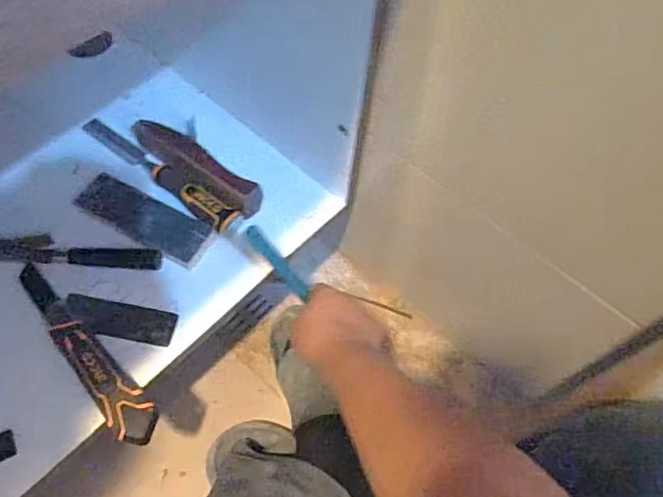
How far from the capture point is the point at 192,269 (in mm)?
660

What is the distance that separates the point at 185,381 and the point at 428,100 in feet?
1.65

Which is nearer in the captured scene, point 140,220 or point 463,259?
point 140,220

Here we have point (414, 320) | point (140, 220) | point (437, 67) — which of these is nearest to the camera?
point (437, 67)

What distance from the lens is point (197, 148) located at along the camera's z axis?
2.330ft

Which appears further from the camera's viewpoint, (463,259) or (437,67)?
(463,259)

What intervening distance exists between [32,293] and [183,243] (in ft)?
0.60

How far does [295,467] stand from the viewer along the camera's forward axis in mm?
609

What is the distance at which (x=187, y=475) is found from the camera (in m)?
0.71

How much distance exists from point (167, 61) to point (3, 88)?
248 millimetres

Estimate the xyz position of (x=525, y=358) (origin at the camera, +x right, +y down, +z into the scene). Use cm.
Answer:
(26.9, 15.2, 77.2)

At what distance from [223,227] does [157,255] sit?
0.09 metres

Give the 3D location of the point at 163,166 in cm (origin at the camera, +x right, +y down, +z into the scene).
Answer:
(-22.0, -10.8, 71.0)

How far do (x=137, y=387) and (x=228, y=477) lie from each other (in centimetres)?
15.6

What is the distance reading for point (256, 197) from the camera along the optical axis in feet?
2.26

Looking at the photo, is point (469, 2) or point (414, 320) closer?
point (469, 2)

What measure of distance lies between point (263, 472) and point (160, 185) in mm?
374

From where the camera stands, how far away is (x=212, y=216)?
0.68m

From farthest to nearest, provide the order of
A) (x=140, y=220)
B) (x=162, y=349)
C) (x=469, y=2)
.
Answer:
(x=140, y=220) > (x=162, y=349) > (x=469, y=2)

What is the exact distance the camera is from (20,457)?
55.9 cm

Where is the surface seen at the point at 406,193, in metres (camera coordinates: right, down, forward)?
(0.089, -0.066, 0.653)

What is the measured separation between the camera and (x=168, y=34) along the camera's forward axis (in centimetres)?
86.8

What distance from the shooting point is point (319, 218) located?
0.71 metres
